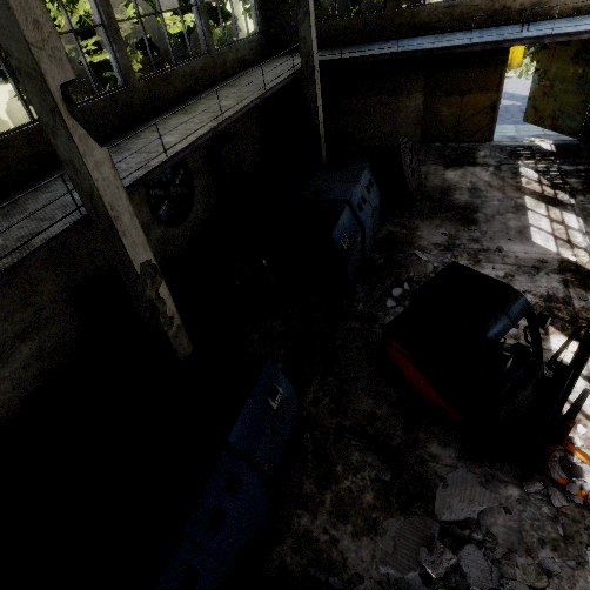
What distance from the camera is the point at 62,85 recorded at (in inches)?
176

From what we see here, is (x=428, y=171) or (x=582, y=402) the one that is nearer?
(x=582, y=402)

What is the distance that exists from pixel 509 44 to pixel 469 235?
593cm

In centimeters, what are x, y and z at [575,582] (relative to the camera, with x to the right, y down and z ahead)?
(342, 350, 505)

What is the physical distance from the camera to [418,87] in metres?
14.6

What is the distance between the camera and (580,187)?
11.9 m

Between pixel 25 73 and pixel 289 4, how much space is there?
506 inches

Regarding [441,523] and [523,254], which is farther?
[523,254]

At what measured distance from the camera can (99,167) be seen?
5.08m

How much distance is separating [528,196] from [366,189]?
5.44 m

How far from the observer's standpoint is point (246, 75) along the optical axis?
499 inches

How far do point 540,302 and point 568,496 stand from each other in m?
4.17

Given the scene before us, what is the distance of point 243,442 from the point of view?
5.25 meters

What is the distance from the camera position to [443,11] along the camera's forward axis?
1287 cm

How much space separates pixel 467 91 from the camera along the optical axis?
1450 cm

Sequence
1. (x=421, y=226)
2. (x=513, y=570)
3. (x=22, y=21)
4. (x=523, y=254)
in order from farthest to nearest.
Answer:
(x=421, y=226)
(x=523, y=254)
(x=513, y=570)
(x=22, y=21)

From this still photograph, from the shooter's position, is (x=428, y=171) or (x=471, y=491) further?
(x=428, y=171)

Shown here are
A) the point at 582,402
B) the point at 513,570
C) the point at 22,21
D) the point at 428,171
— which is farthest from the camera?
the point at 428,171

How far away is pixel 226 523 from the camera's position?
466 centimetres

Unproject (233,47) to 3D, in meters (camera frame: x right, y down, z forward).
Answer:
(-2.22, -8.83, 12.80)

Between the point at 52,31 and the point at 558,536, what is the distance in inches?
358

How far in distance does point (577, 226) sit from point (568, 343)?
727 centimetres

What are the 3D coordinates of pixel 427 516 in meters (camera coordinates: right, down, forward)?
(1.88, 3.16, 5.73)
